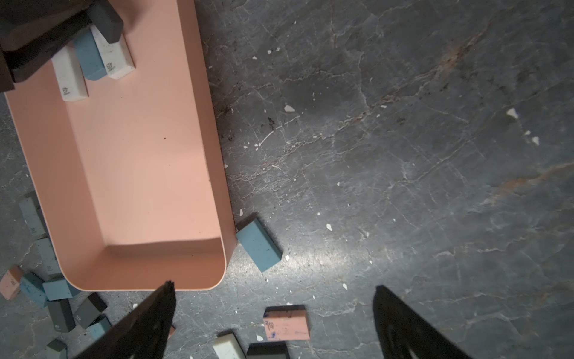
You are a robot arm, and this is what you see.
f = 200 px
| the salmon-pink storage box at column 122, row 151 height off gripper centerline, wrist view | Up by 1.7 cm |
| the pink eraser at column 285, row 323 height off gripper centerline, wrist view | Down by 12.3 cm |
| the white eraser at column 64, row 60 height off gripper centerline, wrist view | Up by 9.8 cm |
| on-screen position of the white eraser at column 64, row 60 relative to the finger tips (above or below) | Above |
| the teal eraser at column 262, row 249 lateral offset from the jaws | Left by 1.6 cm |
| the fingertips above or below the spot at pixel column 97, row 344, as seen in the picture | Above |
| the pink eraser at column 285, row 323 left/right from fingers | Right by 0.8 cm |
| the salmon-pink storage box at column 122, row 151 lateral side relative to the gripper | Left |
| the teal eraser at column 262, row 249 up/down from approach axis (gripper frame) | Down by 5.5 cm |
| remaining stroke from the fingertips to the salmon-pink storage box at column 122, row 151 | 14.2 cm |
